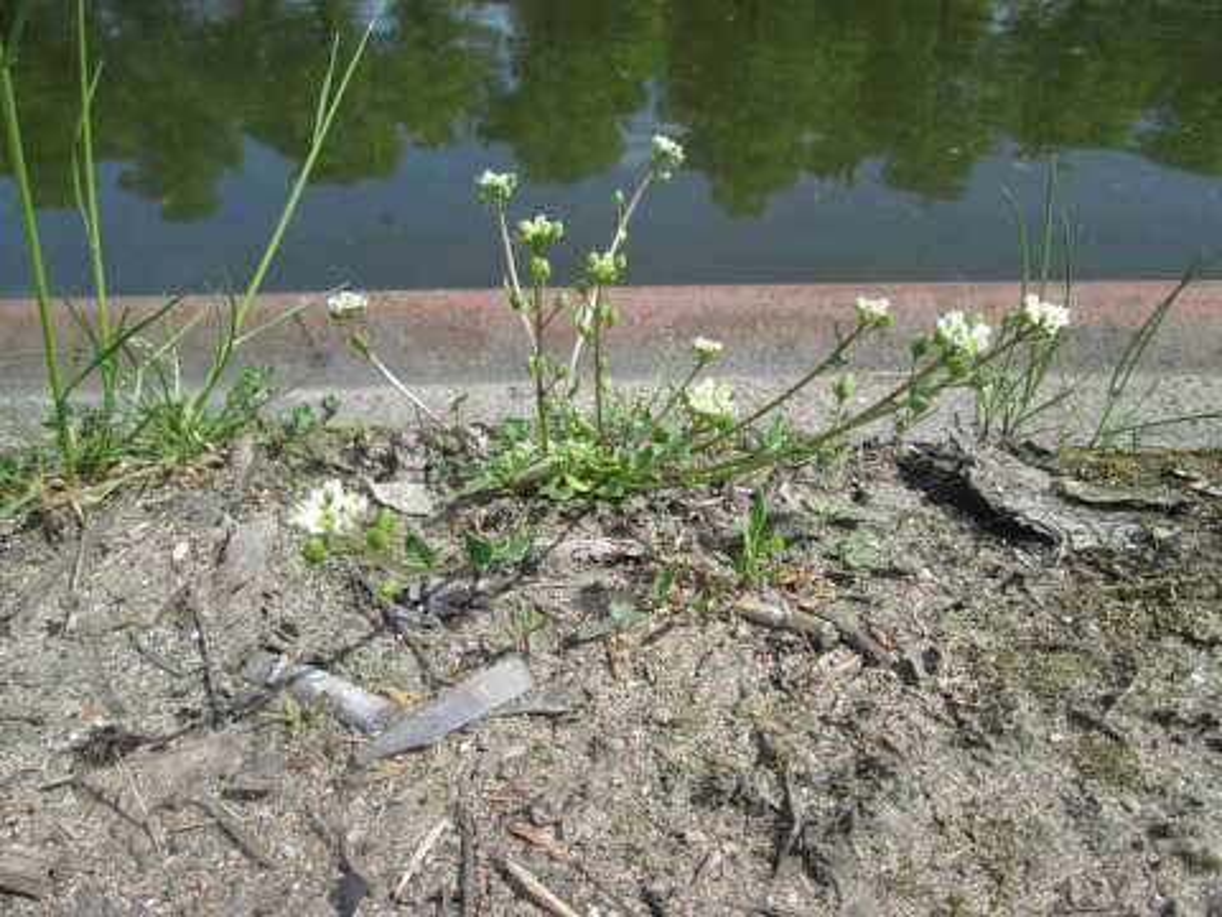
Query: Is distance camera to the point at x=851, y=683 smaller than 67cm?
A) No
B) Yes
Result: B)
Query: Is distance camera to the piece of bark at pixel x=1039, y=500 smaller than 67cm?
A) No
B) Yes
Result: B)
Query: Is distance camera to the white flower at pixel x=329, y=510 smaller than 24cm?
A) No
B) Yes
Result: A)
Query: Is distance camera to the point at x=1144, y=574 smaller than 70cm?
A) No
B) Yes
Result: B)
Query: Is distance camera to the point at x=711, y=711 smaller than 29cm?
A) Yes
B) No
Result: B)
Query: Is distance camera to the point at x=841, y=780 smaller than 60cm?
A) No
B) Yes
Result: B)
